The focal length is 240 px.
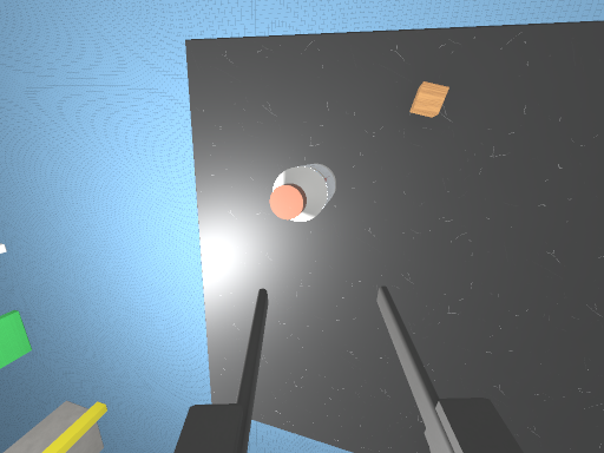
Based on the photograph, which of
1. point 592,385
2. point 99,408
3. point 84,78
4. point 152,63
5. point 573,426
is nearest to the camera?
point 592,385

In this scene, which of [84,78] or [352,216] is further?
[84,78]

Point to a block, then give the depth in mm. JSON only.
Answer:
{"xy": [428, 99], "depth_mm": 250}

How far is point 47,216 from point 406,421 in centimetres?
192.9

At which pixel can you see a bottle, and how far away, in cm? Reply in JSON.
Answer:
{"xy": [294, 196], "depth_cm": 20.3}

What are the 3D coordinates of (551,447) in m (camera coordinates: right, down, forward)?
(0.362, 0.321, 0.352)

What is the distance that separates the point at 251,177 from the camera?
1.146ft

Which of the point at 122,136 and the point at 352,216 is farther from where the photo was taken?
the point at 122,136

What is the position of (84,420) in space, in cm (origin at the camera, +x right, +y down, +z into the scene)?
(-150.3, 134.0, 167.6)

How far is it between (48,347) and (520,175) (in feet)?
8.952

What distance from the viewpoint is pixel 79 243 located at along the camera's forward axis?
1.378m

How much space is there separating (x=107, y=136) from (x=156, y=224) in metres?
0.455

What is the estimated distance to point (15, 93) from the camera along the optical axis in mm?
1191

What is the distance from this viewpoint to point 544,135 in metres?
0.255

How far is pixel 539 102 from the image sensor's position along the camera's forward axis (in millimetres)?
249

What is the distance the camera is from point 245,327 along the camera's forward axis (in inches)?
16.97

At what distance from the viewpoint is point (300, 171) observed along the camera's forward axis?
0.756 ft

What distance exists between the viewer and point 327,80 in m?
0.291

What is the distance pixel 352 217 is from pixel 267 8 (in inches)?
35.46
